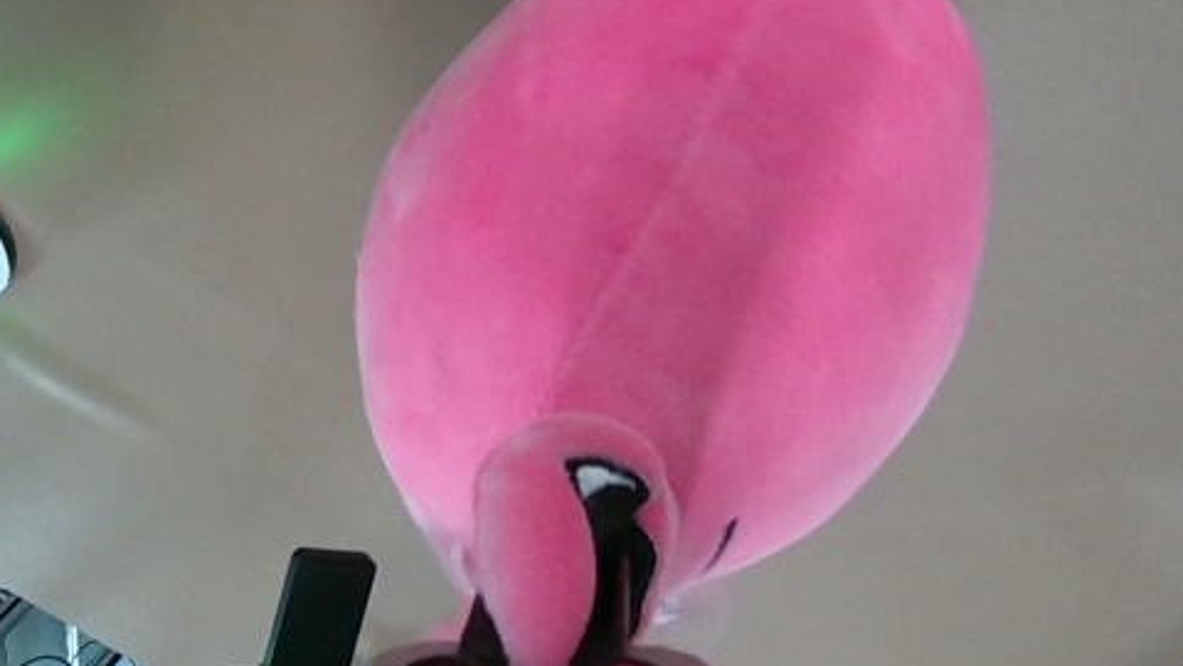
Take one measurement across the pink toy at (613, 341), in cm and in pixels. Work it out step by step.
True span ≈ 12.0 cm
Edge pixels: (388, 161), (829, 513)
Span in the image = √((829 - 388)² + (513 - 161)²) = 564 px
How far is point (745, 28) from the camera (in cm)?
19.6
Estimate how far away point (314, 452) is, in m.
0.855
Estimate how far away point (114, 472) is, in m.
1.008
